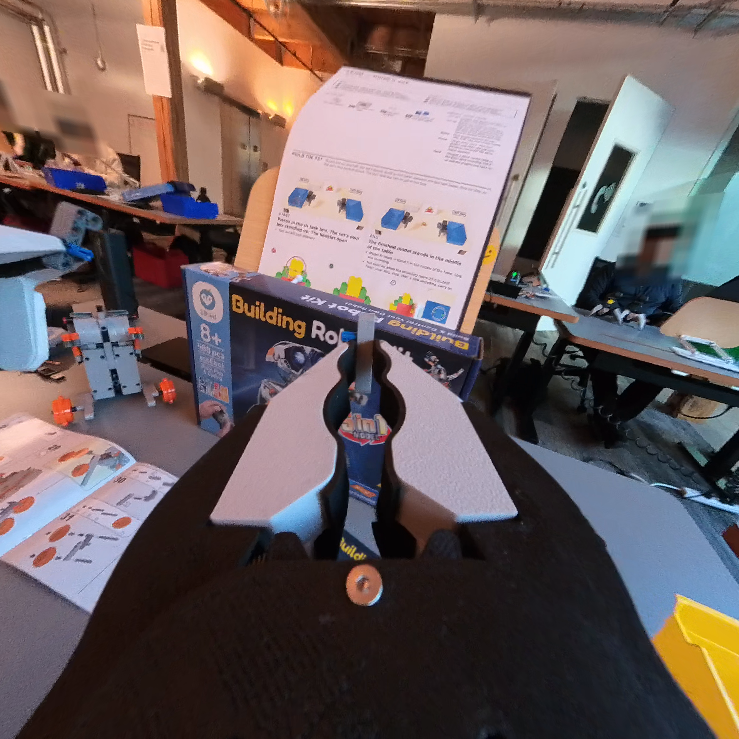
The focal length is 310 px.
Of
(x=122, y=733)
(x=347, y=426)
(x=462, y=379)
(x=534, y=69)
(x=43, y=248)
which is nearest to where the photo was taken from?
(x=122, y=733)

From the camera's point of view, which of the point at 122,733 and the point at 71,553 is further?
the point at 71,553

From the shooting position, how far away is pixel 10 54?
14.684 ft

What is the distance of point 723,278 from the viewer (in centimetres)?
291.6

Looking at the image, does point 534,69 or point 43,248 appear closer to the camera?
point 43,248

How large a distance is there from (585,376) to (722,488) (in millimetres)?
898

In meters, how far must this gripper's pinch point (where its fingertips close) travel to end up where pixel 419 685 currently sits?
0.12

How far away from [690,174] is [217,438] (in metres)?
4.92

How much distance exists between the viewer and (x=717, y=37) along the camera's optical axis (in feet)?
9.09

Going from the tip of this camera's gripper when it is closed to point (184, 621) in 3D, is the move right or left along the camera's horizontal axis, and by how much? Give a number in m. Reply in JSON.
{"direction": "left", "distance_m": 0.026}

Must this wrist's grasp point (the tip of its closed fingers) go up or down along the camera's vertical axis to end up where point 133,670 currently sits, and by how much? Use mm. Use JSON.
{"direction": "down", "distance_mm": 54}

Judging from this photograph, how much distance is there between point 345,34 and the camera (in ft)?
14.98

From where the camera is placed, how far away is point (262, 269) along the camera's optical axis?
17.00 inches

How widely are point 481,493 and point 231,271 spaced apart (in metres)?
0.36

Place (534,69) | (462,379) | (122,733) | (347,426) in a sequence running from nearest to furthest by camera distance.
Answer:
(122,733) → (462,379) → (347,426) → (534,69)

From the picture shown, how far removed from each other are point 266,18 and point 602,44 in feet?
15.47

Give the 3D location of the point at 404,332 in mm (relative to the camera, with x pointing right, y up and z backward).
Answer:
(31, 33, -278)

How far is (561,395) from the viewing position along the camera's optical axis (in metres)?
2.35

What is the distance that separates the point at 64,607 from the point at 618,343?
181.6 centimetres

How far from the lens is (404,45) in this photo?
4.70 meters

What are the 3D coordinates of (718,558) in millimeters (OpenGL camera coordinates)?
(455, -247, -405)

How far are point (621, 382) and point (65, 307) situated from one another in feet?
11.08

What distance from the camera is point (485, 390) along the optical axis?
224.1cm

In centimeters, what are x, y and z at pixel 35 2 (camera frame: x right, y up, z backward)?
(-474.8, 521.9, -440.9)

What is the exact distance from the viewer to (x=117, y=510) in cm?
31.0

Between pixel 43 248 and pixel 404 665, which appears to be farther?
pixel 43 248

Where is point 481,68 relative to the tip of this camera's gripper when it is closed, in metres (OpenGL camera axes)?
(1.204, 3.215, -3.170)
